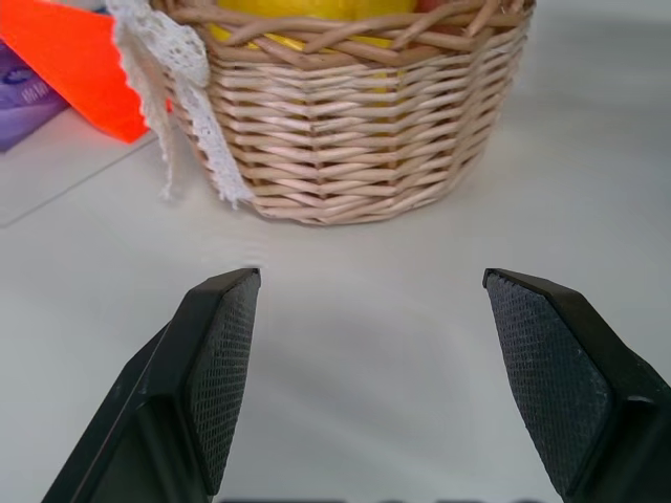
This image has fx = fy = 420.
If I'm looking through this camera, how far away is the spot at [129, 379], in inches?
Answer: 2.5
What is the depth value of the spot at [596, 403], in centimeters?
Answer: 6.2
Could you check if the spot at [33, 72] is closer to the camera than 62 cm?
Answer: yes
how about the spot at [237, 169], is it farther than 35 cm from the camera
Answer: no
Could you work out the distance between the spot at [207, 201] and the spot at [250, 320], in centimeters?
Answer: 16.3
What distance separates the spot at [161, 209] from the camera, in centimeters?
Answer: 24.3
